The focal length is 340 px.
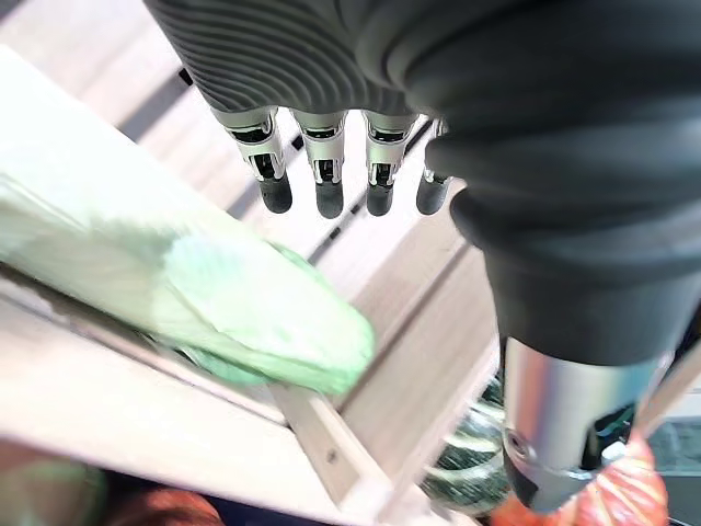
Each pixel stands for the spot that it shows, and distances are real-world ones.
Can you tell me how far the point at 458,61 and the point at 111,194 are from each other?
13.8 cm

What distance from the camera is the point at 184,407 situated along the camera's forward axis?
0.518 feet

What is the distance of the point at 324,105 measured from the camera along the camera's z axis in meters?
0.087

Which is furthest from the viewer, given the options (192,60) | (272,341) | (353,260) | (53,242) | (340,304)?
(353,260)

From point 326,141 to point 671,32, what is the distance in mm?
117

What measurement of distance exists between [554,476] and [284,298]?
154 mm

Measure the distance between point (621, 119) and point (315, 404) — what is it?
233 millimetres

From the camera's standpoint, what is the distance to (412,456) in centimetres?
21.7

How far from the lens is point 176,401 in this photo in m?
0.156

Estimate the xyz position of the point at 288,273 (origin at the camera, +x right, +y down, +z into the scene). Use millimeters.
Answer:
(-41, -6, 203)

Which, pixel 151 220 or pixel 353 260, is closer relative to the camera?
pixel 151 220

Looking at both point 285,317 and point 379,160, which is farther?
point 285,317

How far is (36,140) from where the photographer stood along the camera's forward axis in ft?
0.384

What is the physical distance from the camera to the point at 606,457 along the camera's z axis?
2.41 inches

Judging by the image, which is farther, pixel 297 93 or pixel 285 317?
pixel 285 317

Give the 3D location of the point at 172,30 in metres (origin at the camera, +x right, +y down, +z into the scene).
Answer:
(-0.037, -0.050, 0.068)

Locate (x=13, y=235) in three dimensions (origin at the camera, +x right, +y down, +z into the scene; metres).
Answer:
(-0.121, -0.017, 0.119)

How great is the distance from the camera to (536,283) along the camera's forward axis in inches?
2.02

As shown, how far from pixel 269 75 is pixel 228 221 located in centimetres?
10.8

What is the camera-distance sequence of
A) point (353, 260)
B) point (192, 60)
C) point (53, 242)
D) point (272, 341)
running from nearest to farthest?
point (192, 60) < point (53, 242) < point (272, 341) < point (353, 260)

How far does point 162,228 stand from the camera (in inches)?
5.73

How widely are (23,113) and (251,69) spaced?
9.8cm

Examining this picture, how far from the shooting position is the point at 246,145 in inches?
4.95
